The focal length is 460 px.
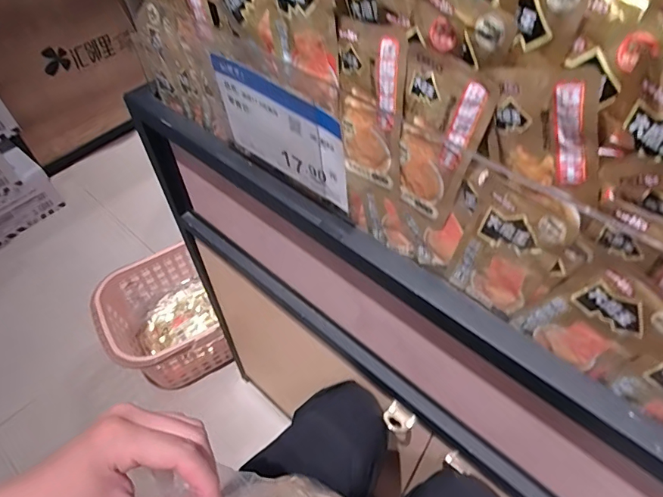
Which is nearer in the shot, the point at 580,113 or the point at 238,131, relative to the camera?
the point at 580,113

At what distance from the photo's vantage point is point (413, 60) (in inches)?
11.12

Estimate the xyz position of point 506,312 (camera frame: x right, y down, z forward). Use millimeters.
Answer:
(135, 49, 352)

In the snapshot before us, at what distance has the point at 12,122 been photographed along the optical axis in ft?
4.520

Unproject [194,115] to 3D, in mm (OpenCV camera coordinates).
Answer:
(-163, -157, 541)

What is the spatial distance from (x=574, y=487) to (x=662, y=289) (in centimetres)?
26.4

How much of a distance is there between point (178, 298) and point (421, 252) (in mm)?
1030

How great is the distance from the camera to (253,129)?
0.428m

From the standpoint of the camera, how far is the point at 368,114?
1.079 feet

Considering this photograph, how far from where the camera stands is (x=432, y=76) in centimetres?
27.7

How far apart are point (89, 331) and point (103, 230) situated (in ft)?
1.065

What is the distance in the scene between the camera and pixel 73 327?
141.7 cm

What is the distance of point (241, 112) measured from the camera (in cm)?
42.4

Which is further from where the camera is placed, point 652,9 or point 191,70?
point 191,70

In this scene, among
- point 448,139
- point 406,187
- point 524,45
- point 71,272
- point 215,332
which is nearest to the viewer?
point 524,45

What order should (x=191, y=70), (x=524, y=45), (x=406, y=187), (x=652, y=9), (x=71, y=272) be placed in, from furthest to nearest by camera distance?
(x=71, y=272), (x=191, y=70), (x=406, y=187), (x=524, y=45), (x=652, y=9)

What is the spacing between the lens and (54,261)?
145.5 cm

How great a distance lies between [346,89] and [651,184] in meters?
0.204

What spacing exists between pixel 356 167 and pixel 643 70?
202 mm

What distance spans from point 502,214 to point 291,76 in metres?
0.197

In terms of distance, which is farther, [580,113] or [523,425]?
[523,425]

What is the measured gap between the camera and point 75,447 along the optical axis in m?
0.278

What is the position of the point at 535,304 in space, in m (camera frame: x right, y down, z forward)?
(0.147, 0.040, 0.328)
